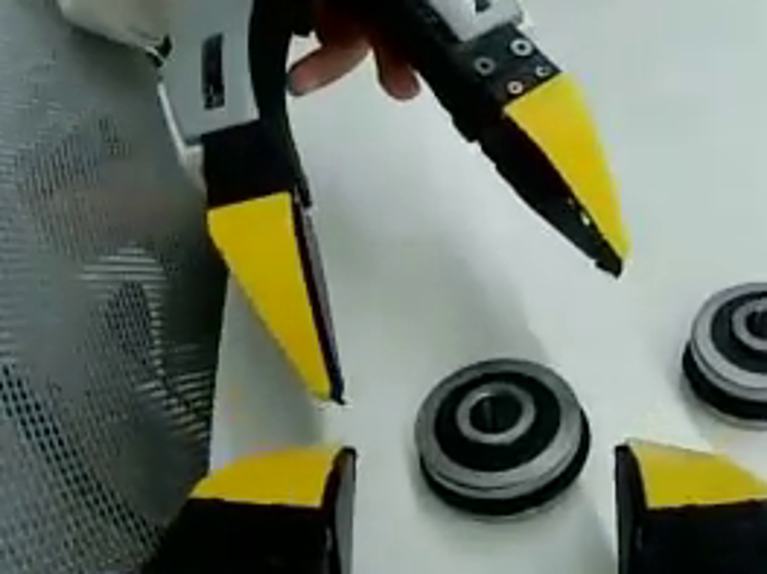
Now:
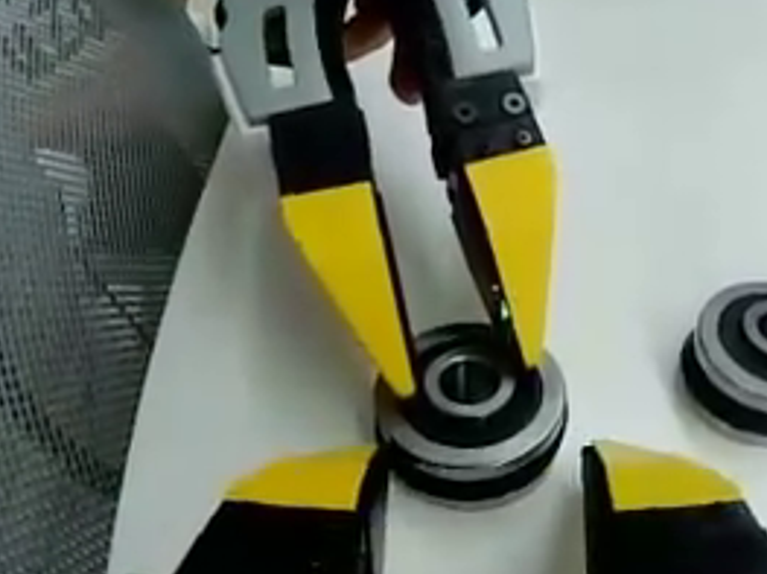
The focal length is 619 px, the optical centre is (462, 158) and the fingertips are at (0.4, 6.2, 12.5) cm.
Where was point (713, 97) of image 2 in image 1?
[690, 100]
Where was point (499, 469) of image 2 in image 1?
[528, 486]
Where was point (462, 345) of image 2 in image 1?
[487, 381]
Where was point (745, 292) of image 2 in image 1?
[733, 295]
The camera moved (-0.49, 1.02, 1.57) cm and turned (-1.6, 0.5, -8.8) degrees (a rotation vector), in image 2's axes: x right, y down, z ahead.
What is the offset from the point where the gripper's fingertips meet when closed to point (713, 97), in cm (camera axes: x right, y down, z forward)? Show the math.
Match in image 1: (690, 100)
Lens distortion: too large to triangulate
Depth ≈ 29.0 cm
Right of the camera ≈ 12.5 cm
Down from the camera ≈ -3.0 cm
Offset = (right, down, depth) − fingertips = (12.5, -3.0, 29.0) − (0.4, 6.2, 12.5) = (12.1, -9.2, 16.5) cm
If I closed now, would that point be between the fingertips? no
